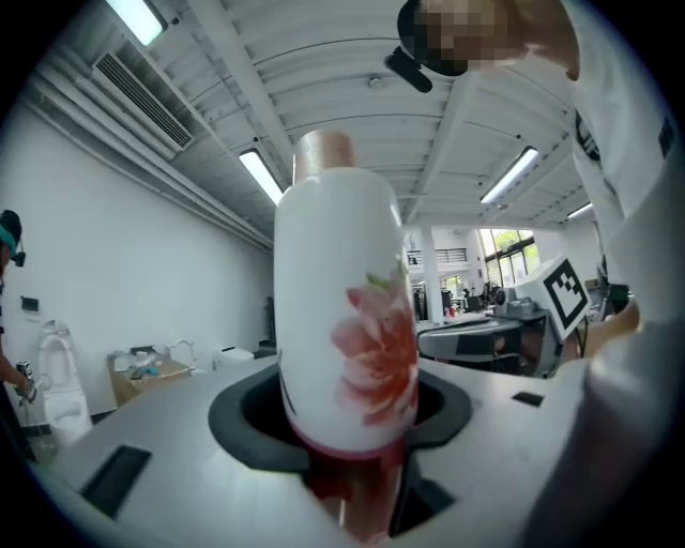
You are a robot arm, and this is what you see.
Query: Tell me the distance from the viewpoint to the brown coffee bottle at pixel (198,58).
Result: The camera can't see the brown coffee bottle from here.
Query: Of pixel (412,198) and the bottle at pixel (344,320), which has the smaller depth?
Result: the bottle at pixel (344,320)
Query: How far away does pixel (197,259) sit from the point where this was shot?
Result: 2.00 metres
